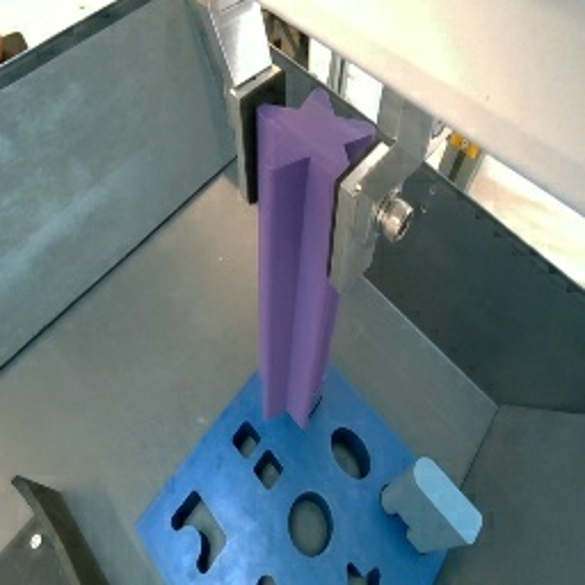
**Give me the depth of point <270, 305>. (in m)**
0.163

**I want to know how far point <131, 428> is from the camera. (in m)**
0.422

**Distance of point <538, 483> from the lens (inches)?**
14.0

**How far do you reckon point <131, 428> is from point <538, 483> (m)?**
0.443

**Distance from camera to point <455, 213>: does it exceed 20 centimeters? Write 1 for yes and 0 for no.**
1

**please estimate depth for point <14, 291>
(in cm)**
44.5

